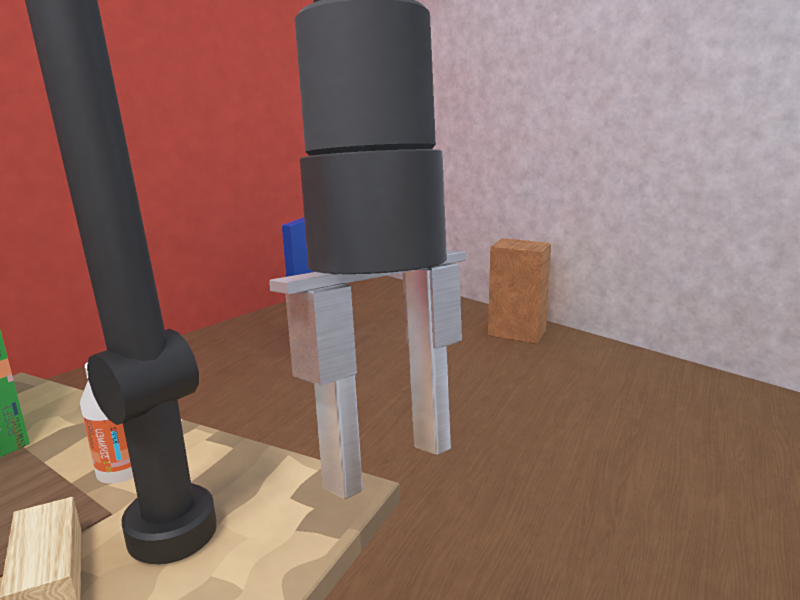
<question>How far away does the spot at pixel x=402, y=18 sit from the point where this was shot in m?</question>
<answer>0.3m</answer>
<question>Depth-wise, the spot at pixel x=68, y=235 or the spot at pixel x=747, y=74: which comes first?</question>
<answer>The spot at pixel x=747, y=74</answer>
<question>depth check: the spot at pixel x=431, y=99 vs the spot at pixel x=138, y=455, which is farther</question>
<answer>The spot at pixel x=138, y=455</answer>
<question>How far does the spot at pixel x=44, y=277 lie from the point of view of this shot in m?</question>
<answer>2.8m</answer>
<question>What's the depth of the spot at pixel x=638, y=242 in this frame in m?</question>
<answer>2.9m</answer>
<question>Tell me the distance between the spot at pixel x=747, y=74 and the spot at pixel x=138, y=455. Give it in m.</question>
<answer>2.7m</answer>
